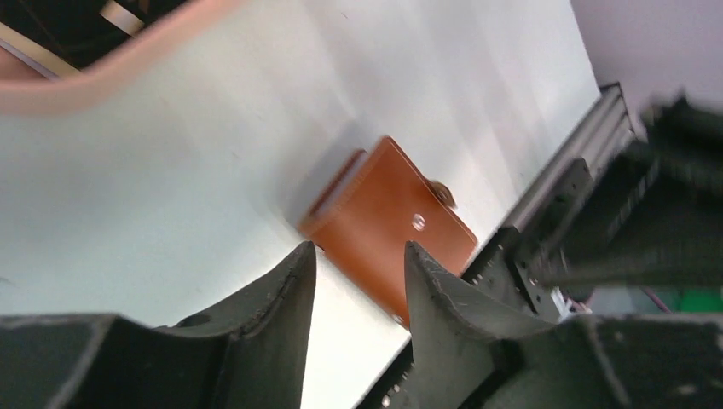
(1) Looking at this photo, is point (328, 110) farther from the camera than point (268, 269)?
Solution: yep
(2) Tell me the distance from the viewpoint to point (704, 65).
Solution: approximately 475 millimetres
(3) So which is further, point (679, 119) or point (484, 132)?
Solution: point (484, 132)
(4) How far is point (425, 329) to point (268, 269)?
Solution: approximately 122 millimetres
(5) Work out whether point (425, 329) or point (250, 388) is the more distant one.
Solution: point (425, 329)
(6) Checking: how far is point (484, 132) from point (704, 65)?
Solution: approximately 384 millimetres
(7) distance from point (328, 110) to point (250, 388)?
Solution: approximately 191 millimetres
